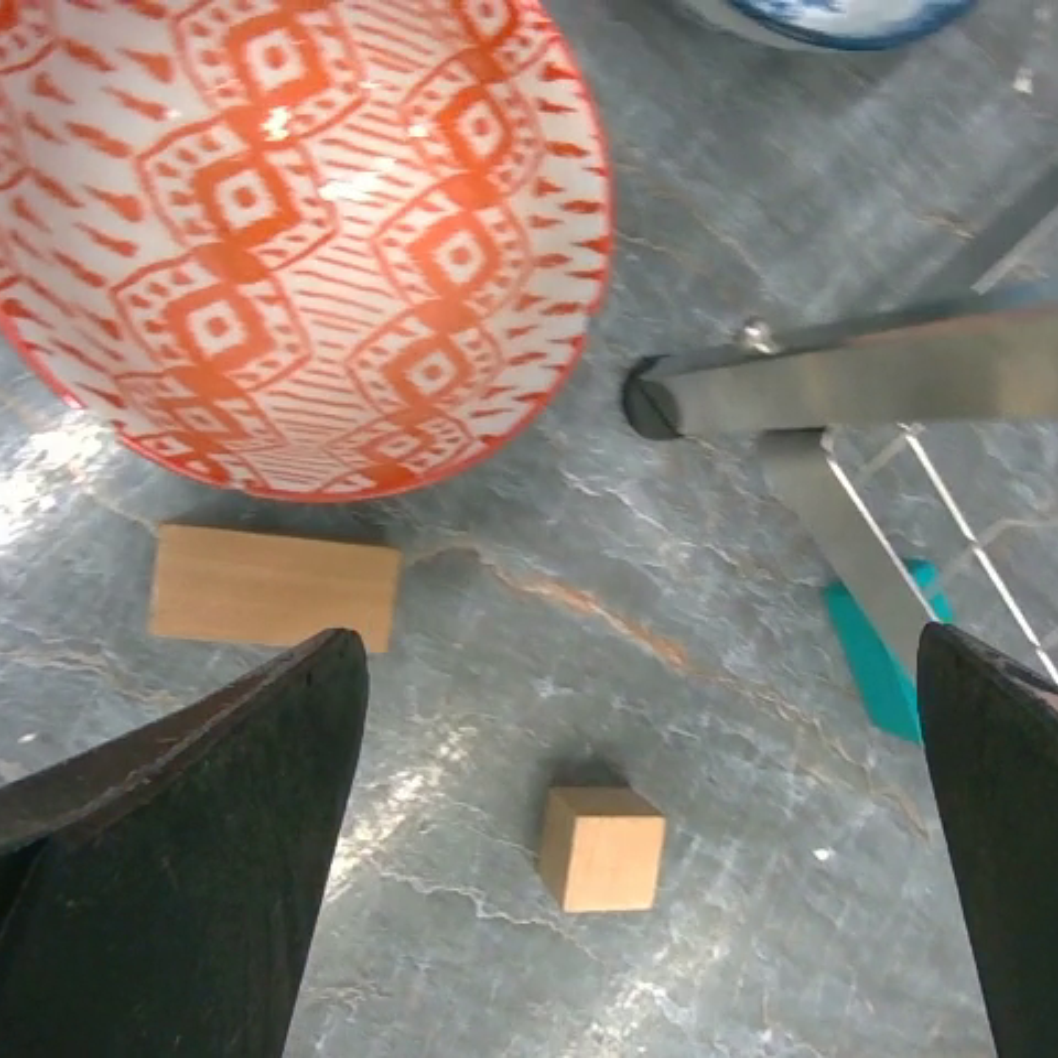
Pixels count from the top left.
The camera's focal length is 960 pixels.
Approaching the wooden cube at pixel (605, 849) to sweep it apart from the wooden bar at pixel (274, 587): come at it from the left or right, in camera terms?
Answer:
Left.
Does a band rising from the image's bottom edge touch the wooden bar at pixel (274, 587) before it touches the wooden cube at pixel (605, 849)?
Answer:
No.
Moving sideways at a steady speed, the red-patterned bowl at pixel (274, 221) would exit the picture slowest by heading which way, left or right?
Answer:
Right.
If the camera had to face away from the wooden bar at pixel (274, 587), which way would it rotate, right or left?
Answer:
Right.
